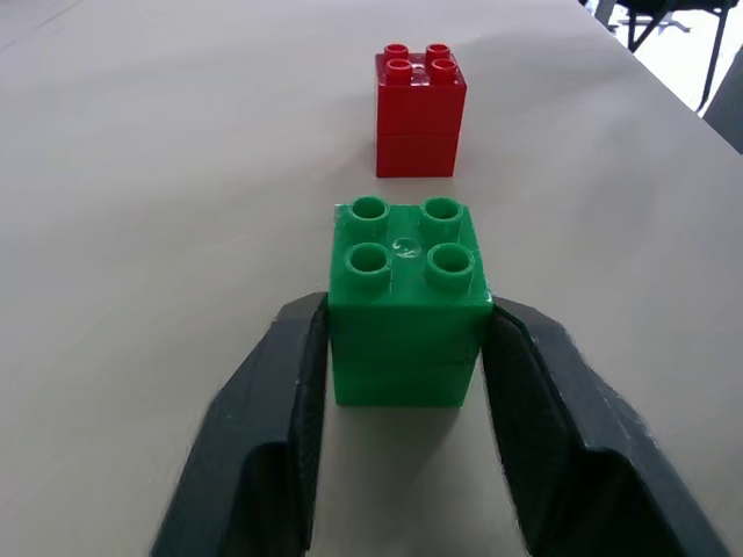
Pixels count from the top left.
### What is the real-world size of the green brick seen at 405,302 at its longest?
approximately 4.8 cm

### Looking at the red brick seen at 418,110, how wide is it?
approximately 3.1 cm

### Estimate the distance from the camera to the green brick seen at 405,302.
approximately 8.7 cm

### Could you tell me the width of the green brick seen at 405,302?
approximately 3.1 cm

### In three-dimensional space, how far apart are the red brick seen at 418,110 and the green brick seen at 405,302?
approximately 10.4 cm

